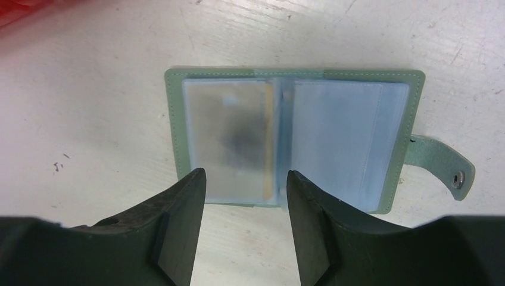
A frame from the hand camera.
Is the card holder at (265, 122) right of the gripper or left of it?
right
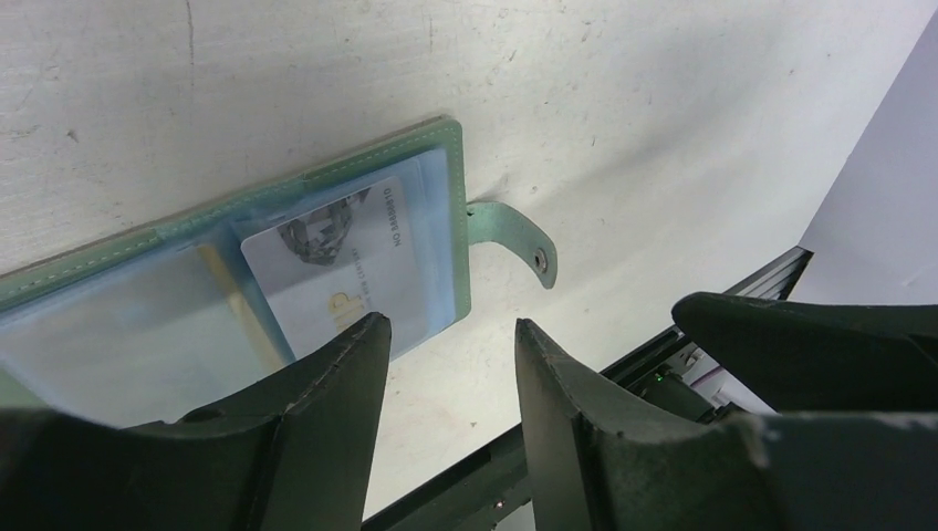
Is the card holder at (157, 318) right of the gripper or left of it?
left
